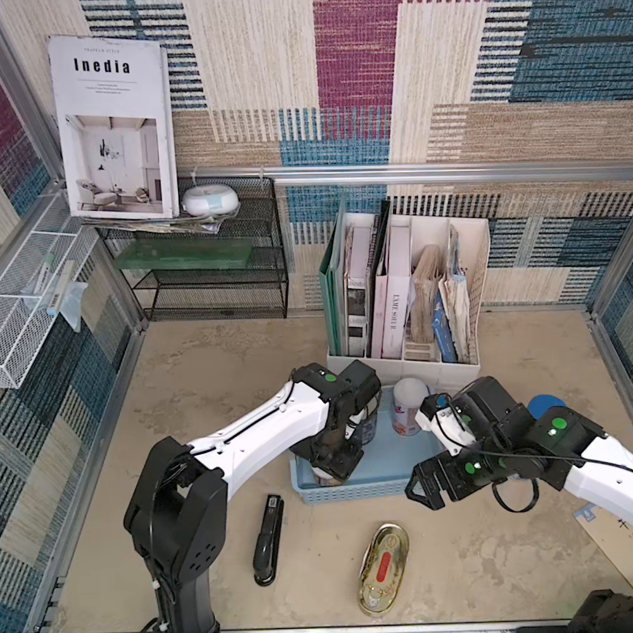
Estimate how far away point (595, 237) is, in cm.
111.7
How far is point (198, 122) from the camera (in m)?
0.886
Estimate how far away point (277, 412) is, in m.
0.572
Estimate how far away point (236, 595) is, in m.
0.819
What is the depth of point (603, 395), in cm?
107.8
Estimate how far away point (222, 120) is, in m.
0.884
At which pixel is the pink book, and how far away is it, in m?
(391, 305), 0.977 m
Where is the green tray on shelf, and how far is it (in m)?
(203, 254), 1.041 m
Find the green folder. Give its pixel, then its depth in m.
(332, 272), 0.867 m
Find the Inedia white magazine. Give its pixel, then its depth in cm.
(114, 96), 77.4 cm
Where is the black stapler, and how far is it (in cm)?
(266, 554), 81.6 cm
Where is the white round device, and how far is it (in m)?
(206, 200), 0.869 m
